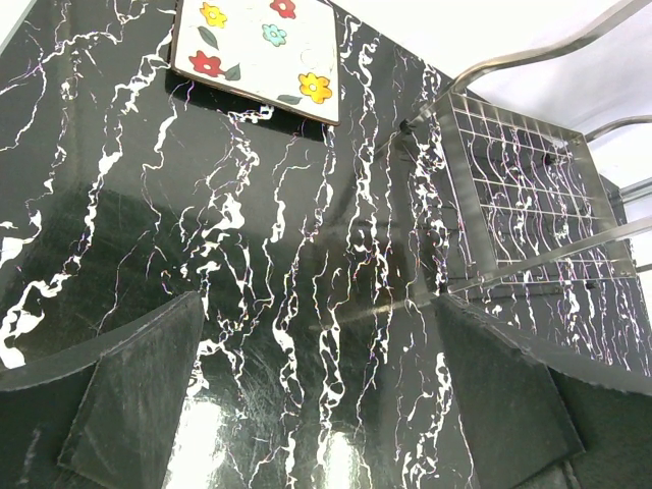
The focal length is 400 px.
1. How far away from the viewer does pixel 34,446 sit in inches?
2.4
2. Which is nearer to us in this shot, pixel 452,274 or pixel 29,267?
pixel 29,267
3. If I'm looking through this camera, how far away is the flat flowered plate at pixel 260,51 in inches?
19.1
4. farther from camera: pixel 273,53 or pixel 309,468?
pixel 273,53
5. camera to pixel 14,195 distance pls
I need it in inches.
12.9
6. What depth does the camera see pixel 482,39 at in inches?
25.3
